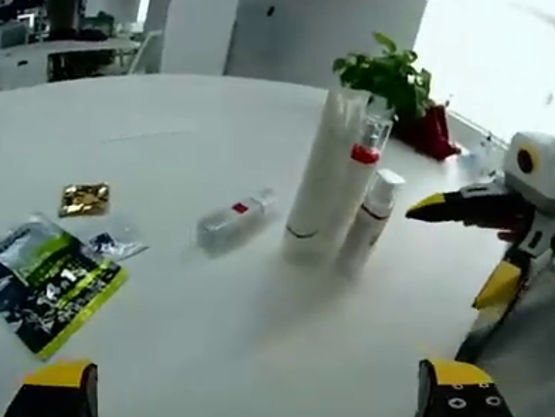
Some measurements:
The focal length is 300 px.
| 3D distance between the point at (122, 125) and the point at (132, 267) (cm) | 39.1 |
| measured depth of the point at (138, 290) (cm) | 24.0 |
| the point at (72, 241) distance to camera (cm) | 25.7 |
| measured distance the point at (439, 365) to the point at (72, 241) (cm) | 32.2 |
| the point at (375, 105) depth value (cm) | 97.3 |
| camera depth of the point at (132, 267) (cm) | 25.9 |
